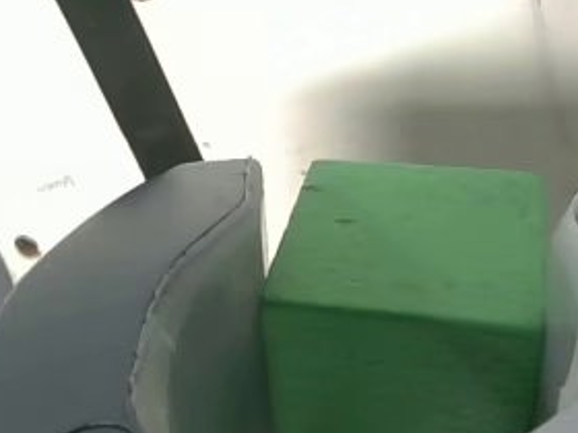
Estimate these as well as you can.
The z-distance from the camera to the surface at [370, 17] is 18.8 centimetres.
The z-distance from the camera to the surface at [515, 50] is 18.5 centimetres.
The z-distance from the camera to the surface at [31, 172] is 23.6 centimetres.
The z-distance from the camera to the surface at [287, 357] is 11.7 centimetres.
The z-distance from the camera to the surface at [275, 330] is 11.6 centimetres.
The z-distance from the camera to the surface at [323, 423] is 12.2 centimetres.
